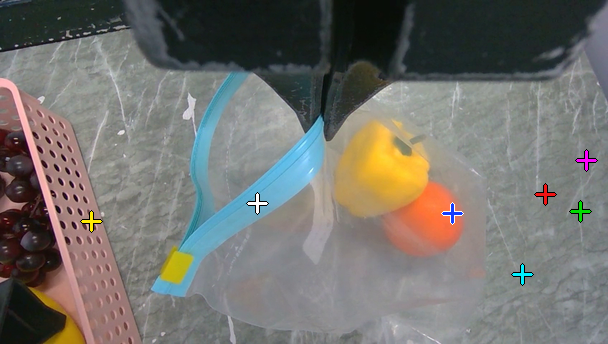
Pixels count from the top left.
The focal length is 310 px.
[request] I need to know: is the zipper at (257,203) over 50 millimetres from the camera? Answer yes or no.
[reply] Yes.
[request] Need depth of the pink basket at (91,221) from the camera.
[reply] 309 millimetres.
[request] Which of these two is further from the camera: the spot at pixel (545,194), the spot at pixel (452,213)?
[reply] The spot at pixel (545,194).
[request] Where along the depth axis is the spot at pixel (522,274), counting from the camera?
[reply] 339 millimetres.
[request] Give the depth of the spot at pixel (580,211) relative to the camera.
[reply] 355 millimetres.
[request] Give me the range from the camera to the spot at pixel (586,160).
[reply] 368 millimetres.
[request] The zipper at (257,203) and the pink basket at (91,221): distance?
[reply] 276 millimetres.
